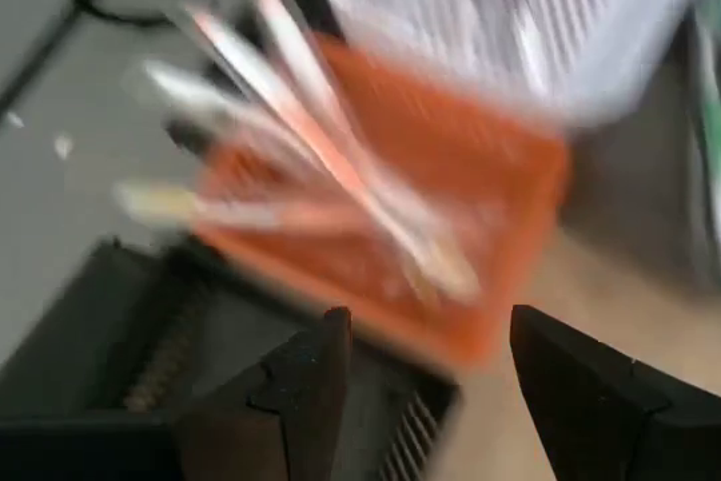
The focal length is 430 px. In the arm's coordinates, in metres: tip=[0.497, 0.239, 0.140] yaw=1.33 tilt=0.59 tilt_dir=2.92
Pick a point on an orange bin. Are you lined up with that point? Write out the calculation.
Orange bin: at (398, 229)
Where the gripper would land: (415, 332)
Error right in the picture ≈ -0.007 m
Error up in the picture ≈ 0.049 m
Picture right, in the arm's axes = (cos(yaw), sin(yaw)) = (cos(1.33), sin(1.33)) = (0.238, 0.971)
Picture up, in the arm's axes = (-sin(yaw), cos(yaw)) = (-0.971, 0.238)
Move = error right · picture right + error up · picture up = -0.007 · (0.238, 0.971) + 0.049 · (-0.971, 0.238) = (-0.049, 0.005) m
Goal = tip + move = (0.497, 0.239) + (-0.049, 0.005) = (0.448, 0.244) m
Length of the move = √((-0.049)² + 0.005²) = 0.049 m
Lined up (within 0.02 m)? 0.049 ≥ 0.02, so no
